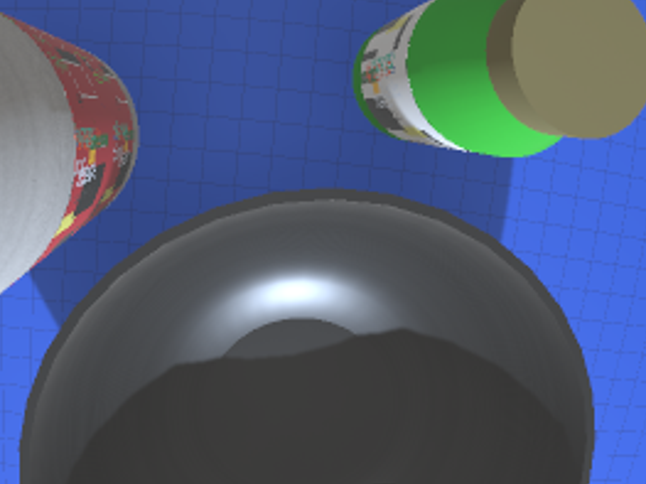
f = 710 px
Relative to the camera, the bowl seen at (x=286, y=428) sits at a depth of 0.25 m.
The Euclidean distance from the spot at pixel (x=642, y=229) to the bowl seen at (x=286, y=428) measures 0.16 m.
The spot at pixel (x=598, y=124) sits 0.12 m from the camera.
